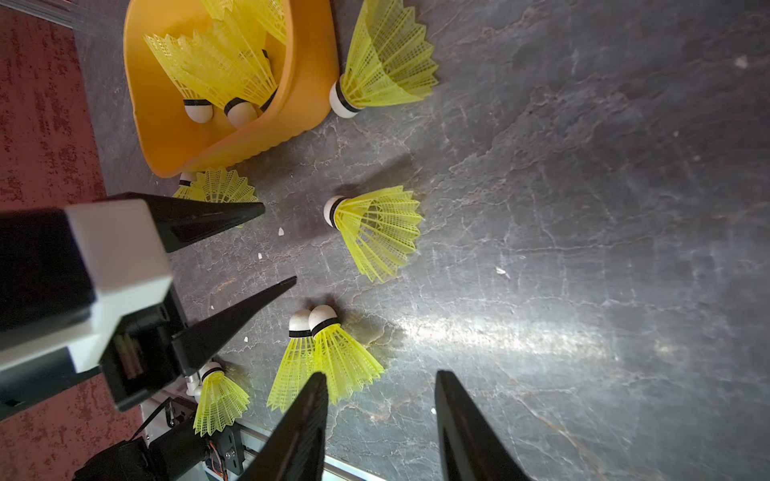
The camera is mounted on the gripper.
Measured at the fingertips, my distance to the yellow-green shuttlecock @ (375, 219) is six inches.
